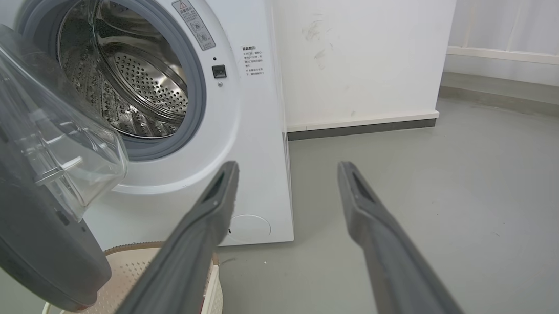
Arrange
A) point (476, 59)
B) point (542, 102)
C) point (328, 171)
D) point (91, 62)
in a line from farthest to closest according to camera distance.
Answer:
point (476, 59), point (542, 102), point (328, 171), point (91, 62)

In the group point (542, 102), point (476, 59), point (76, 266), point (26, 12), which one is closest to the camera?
point (76, 266)

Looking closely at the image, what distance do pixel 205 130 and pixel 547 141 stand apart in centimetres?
127.9

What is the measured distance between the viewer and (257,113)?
467 mm

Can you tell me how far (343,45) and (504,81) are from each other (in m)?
1.10

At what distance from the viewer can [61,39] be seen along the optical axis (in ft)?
1.61

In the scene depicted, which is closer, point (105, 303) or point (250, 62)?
point (250, 62)

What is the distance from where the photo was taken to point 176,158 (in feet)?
1.78

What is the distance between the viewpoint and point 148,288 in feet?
0.20

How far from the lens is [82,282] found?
0.23m

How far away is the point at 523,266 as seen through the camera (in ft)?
1.84

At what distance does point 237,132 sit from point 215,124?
0.05 meters

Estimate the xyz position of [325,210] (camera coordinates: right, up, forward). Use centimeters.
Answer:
(14.4, -16.9, 79.3)

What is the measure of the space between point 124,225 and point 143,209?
0.282 feet

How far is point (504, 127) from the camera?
1.06 meters

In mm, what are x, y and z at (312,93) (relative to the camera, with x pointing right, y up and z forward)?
(135, 263, 1051)

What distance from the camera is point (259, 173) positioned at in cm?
54.5

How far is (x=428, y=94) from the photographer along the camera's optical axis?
1.04 m

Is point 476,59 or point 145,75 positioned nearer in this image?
point 145,75

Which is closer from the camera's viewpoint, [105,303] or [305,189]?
[105,303]

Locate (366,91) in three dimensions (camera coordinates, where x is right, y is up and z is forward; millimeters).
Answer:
(359, 272, 1038)

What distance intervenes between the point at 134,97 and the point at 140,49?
151 millimetres

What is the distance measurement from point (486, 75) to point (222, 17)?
168.3 cm
